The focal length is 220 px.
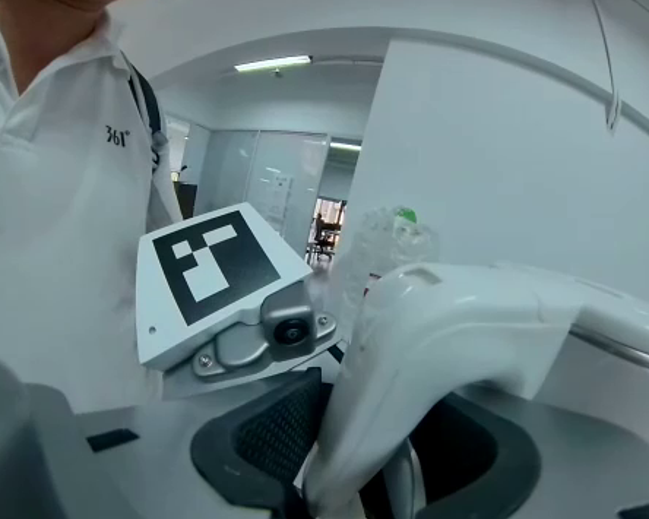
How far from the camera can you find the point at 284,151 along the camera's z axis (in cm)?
326.3

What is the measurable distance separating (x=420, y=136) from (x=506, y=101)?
387 millimetres

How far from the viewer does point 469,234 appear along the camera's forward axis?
0.695 meters

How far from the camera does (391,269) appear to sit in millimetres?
544

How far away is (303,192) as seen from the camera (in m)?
3.239

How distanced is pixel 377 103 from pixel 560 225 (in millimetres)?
877

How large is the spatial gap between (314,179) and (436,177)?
2.597 meters

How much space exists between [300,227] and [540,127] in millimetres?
3078

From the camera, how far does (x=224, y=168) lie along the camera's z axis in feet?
12.751

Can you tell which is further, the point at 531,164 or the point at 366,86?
the point at 366,86

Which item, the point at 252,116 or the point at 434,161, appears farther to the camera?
the point at 252,116

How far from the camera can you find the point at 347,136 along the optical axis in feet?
8.750

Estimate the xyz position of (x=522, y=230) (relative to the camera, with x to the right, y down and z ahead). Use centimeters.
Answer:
(71.4, -11.2, 60.9)

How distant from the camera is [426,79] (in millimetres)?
686

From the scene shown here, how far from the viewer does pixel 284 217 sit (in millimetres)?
3462

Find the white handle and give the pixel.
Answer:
(430, 344)

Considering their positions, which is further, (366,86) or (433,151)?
(366,86)

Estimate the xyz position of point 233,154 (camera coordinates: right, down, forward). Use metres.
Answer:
(-1.697, -1.896, 3.753)
